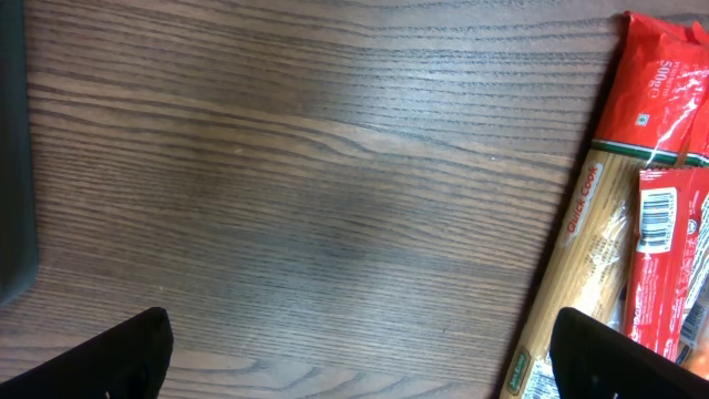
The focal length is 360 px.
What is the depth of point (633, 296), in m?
0.189
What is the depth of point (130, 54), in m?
0.189
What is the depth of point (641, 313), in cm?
19.0
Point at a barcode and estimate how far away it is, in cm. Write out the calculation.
Pixel: (658, 200)
Edges: (655, 253), (659, 188)
Apparent span = sqrt((659 - 655)^2 + (253 - 188)^2) = 65 px
Actual span: about 3.3 cm
Depth = focal length * actual span / apparent span = 360 * 3.3 / 65 = 18.3 cm
